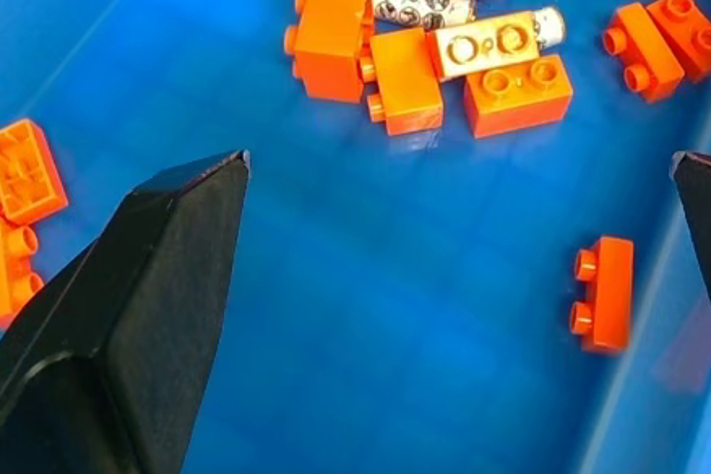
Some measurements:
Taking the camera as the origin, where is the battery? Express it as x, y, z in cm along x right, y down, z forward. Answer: (-0.3, -4.6, 21.5)
